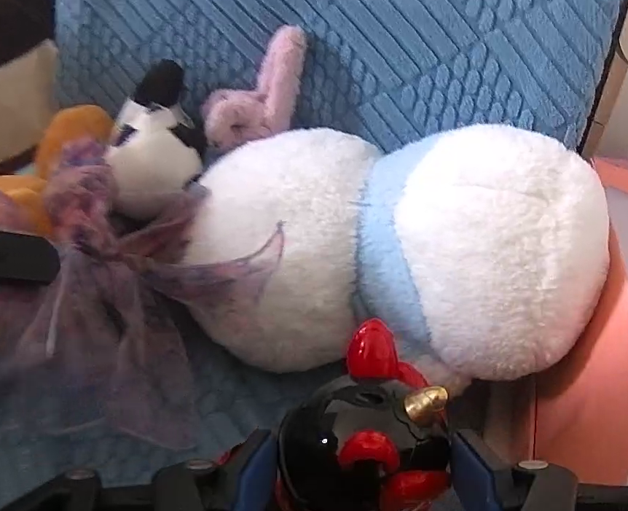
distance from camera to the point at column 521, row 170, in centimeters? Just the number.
19.0
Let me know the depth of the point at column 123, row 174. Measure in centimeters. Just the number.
28.0
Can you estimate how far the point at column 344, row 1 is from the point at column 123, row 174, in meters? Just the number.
0.155
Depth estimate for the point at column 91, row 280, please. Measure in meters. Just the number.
0.242
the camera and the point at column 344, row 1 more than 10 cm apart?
Yes.
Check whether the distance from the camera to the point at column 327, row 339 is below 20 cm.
No.
